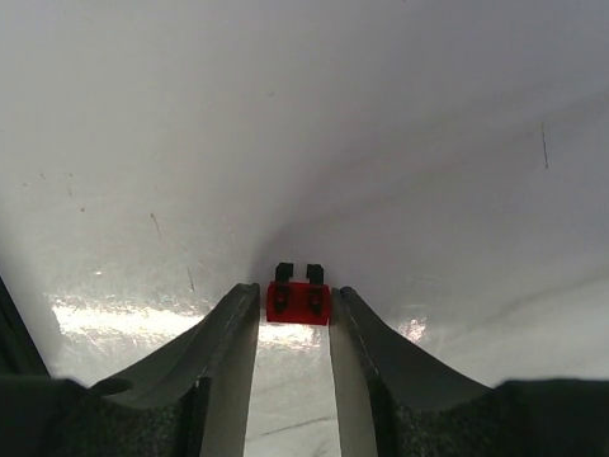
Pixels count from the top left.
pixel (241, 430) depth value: 4.4 in.
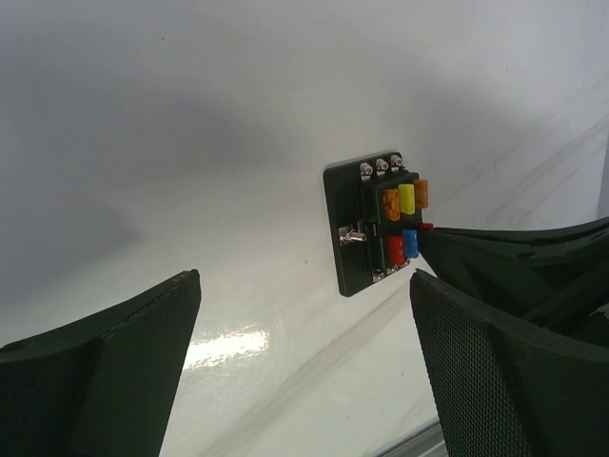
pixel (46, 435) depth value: 2.6 in.
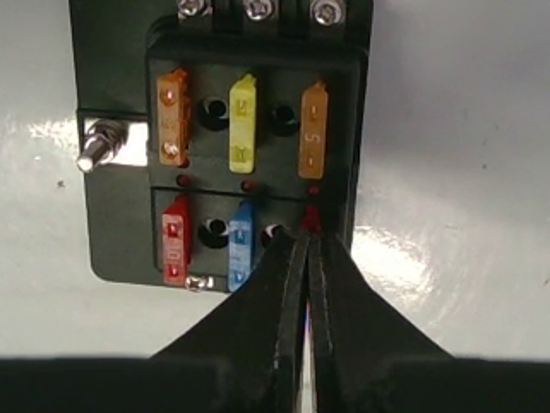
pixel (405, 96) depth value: 6.4 in.
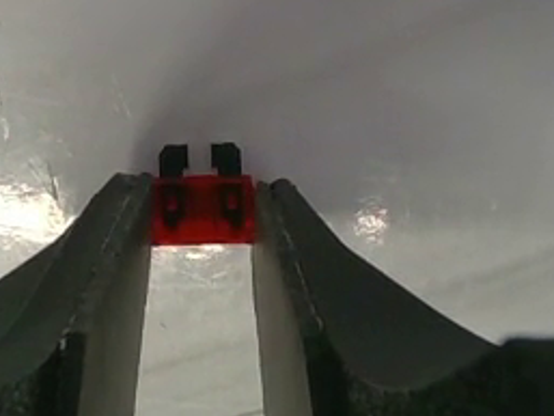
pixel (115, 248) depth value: 4.1 in.
